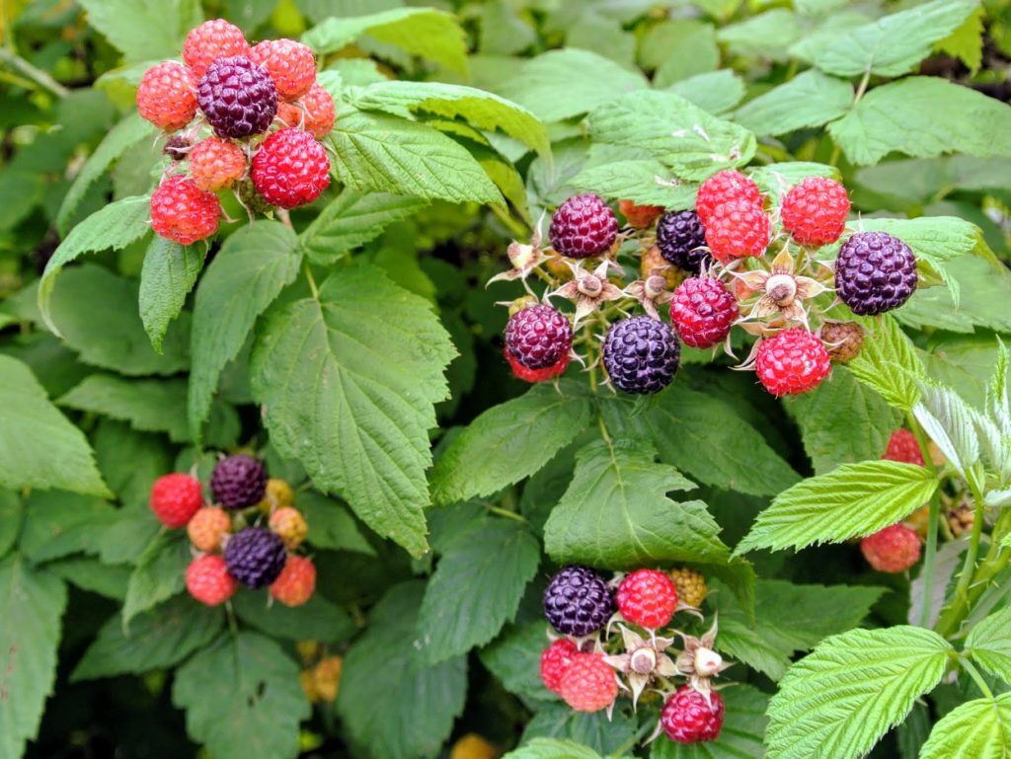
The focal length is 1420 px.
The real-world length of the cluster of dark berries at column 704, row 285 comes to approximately 7 cm.
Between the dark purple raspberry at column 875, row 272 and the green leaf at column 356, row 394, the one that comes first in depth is the dark purple raspberry.
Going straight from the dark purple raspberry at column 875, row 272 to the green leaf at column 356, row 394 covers 10 cm.
